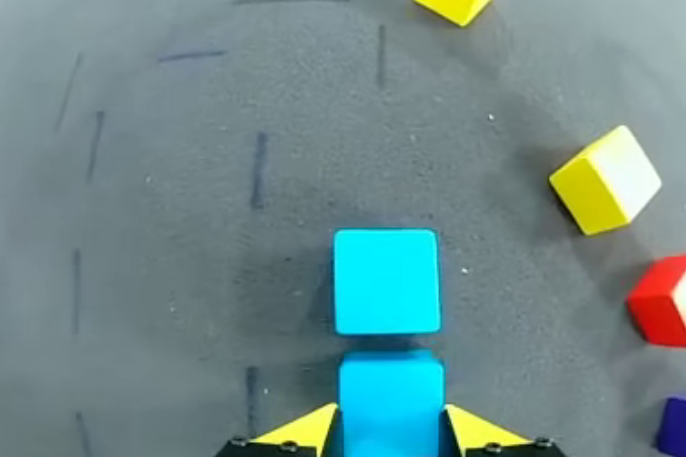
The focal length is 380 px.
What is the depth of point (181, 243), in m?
0.131
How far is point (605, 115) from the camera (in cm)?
16.1
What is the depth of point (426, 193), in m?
0.145
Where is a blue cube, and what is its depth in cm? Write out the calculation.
Location: (392, 403)
Edges: (341, 406), (443, 406)
Apparent size = 443 - 341 = 102 px
Real size ≈ 2.9 cm
Depth = focal length · real size / apparent size = 380 · 2.9 / 102 = 10.8 cm
